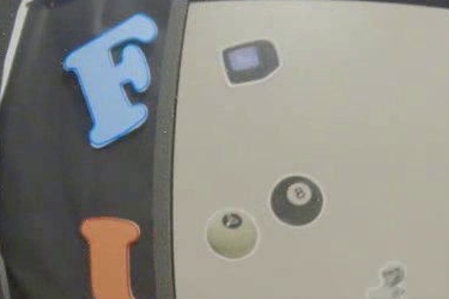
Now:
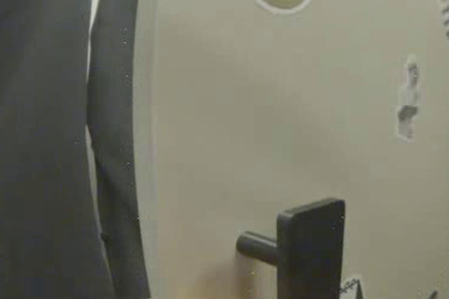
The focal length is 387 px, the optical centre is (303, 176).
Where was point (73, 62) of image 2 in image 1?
out of view
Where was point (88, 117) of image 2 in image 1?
out of view
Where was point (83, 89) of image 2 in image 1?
out of view
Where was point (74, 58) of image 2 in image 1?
out of view
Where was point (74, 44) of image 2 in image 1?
out of view
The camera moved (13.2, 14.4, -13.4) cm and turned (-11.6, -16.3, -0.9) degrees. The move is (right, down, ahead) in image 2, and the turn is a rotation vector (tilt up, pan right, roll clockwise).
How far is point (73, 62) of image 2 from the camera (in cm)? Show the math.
Match in image 1: out of view, so can't triangulate
Depth ≈ 99.1 cm
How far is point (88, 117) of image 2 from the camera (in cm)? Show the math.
Match in image 1: out of view, so can't triangulate
Depth ≈ 107.4 cm
